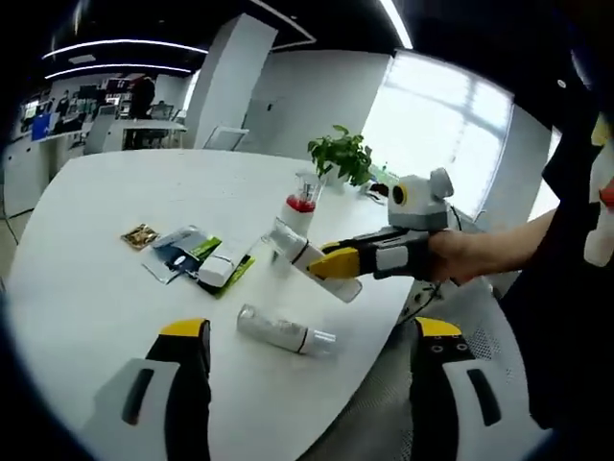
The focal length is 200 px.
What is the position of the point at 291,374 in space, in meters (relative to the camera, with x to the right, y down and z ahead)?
(-0.024, 0.166, 0.191)

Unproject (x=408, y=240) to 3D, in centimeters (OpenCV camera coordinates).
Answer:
(10.1, 1.1, 19.5)

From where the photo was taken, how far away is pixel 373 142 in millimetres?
2373

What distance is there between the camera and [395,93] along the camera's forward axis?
2052 millimetres

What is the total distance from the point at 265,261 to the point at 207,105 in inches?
111.14

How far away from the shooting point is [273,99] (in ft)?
9.751

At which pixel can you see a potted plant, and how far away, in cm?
(338, 153), 97.0 cm

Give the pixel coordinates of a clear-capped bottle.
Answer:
(286, 331)

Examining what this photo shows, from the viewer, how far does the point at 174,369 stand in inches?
2.02

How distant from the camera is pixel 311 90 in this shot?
262.2 cm

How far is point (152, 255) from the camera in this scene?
0.253 meters

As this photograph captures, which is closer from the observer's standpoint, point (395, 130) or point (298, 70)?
point (395, 130)

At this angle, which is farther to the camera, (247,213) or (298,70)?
(298,70)

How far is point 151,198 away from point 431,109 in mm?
2771

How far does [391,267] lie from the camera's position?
191 millimetres

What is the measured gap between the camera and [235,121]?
265.7 cm

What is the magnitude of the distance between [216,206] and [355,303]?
39.3 centimetres

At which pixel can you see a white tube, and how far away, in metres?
(223, 267), 0.257 metres

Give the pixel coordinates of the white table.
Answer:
(86,251)

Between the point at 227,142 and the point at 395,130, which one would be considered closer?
the point at 227,142

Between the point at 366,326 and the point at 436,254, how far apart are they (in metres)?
0.165
